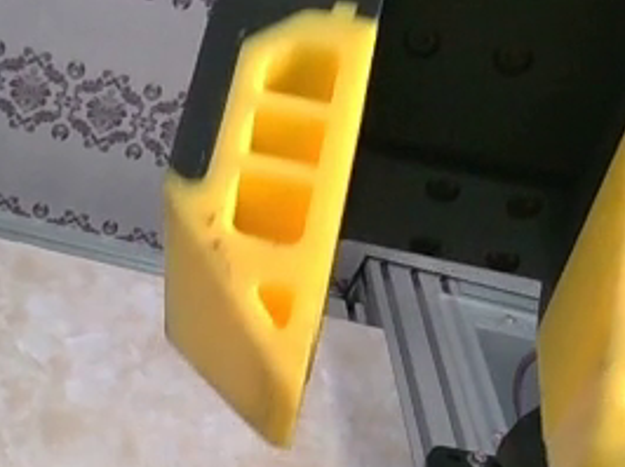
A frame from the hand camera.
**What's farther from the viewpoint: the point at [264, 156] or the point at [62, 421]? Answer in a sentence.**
My answer is the point at [62, 421].

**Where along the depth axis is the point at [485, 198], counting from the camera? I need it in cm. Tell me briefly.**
Close to 18.6 cm.

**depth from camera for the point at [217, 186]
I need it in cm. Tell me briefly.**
About 13.2 cm.

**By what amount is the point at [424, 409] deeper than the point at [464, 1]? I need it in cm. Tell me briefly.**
53.2 cm more distance.

